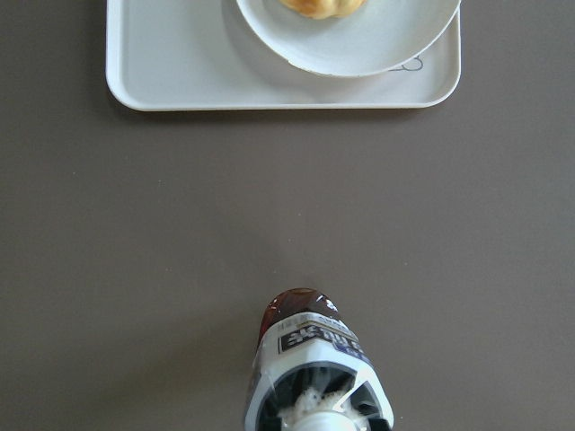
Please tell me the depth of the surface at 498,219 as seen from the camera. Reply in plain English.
The camera sees the surface at 498,219 at a depth of 36 centimeters.

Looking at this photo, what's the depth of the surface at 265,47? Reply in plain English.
The estimated depth of the surface at 265,47 from the camera is 37 centimeters.

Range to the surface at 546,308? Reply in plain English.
In camera coordinates, the surface at 546,308 has a depth of 36 centimeters.

